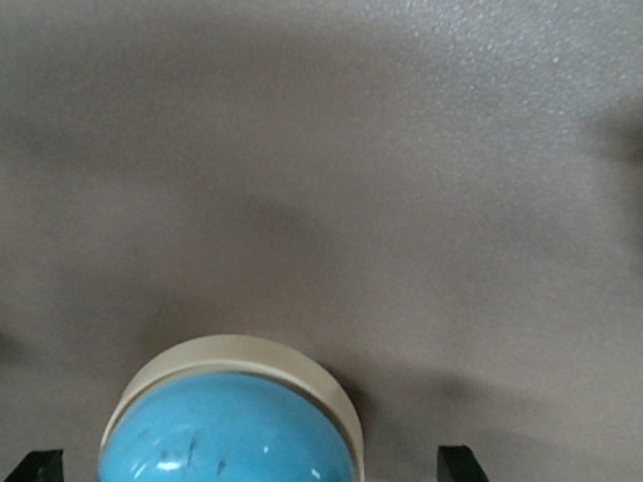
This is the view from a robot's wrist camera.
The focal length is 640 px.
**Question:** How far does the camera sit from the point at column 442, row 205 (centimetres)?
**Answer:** 14.2

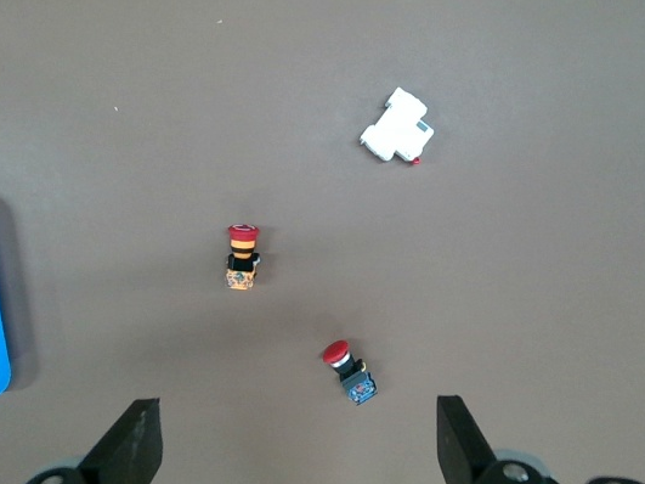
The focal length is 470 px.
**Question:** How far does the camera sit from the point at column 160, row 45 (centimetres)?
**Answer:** 57.1

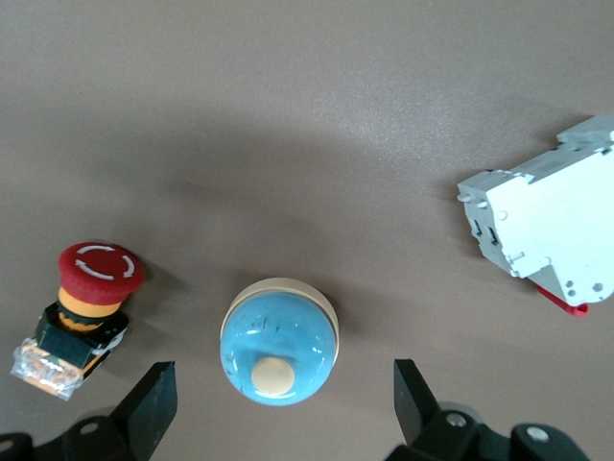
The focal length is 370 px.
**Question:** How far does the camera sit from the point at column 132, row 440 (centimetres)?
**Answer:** 11.2

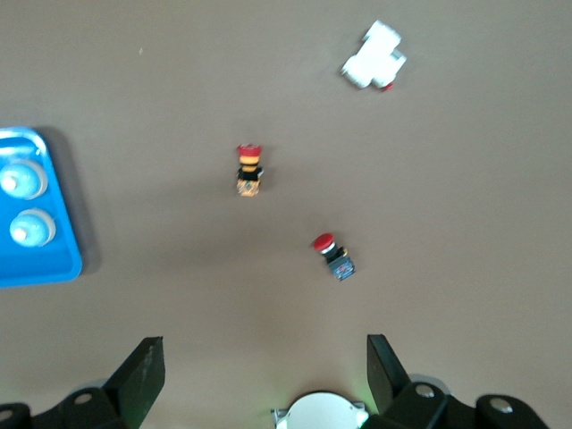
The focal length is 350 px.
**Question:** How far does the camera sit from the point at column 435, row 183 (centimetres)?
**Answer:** 56.3

